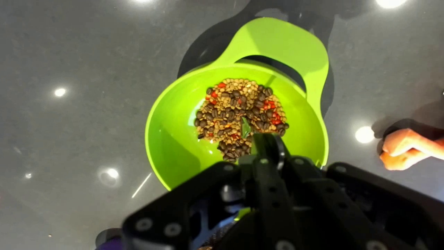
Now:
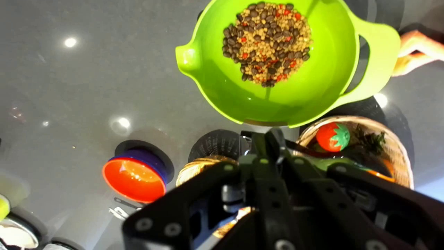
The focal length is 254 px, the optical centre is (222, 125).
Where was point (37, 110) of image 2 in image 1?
[11, 199]
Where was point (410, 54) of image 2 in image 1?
[407, 151]
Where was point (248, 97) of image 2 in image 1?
hidden
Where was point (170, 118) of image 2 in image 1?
hidden
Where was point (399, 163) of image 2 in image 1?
out of view
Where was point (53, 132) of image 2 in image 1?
[28, 220]
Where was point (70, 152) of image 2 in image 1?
[46, 241]
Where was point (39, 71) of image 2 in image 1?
[14, 161]
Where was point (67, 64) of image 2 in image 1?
[45, 155]
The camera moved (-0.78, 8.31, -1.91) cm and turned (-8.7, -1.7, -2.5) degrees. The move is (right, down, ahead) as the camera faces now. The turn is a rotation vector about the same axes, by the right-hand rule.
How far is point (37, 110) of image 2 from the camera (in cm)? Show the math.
In image 1: (11, 199)
Lens distortion: small
Corrected for the turn = (11, 199) rotated by (8.7, 1.7, 2.5) degrees = (27, 149)
Shift in y = 149 - 110 = 39 px
Pixels from centre = 149 - 125 = 24 px
Depth = (focal length · move down - pixels from centre · move ahead) / shift = (254 · 8.31 - 24 · (-1.91)) / 39 = (2110.74 - (-45.84)) / 39 = 2156.58 / 39 = 55.3 cm
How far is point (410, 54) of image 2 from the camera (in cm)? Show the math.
In image 1: (407, 151)
Lens distortion: small
Corrected for the turn = (407, 151) rotated by (8.7, 1.7, 2.5) degrees = (417, 121)
Shift in y = 121 - 54 = 67 px
Pixels from centre = 121 - 125 = -4 px
Depth = (focal length · move down - pixels from centre · move ahead) / shift = (254 · 8.31 - (-4) · (-1.91)) / 67 = (2110.74 - 7.64) / 67 = 2103.1 / 67 = 31.4 cm
